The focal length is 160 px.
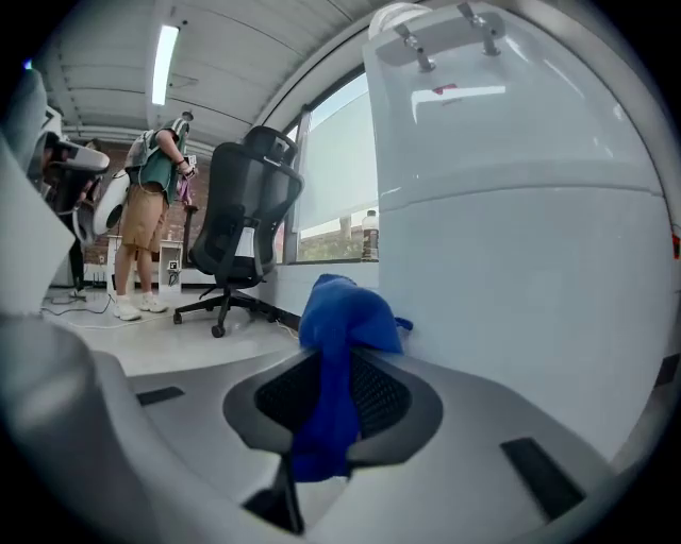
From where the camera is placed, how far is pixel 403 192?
0.133 metres

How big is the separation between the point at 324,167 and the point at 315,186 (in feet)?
0.647

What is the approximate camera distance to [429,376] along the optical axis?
0.062 m

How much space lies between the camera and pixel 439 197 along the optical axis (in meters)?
0.111

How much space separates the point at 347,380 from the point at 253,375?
0.206 ft

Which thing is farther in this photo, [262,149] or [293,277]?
[293,277]

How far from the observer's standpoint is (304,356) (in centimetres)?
8.6

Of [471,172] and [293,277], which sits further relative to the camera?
[293,277]

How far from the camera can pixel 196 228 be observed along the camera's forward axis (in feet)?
7.590

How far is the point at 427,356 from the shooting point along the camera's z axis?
0.111 metres

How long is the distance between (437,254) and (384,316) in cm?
6.3

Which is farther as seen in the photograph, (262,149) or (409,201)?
(262,149)

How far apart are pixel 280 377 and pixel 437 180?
0.174m

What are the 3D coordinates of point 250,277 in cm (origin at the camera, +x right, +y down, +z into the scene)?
(-51.7, 5.0, 86.4)

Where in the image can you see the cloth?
(344, 318)

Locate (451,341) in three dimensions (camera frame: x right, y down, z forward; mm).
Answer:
(85, 55, 100)

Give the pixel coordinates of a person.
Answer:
[148, 223]

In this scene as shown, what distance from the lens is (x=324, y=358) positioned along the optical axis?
97 mm

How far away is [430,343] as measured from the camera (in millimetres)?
111
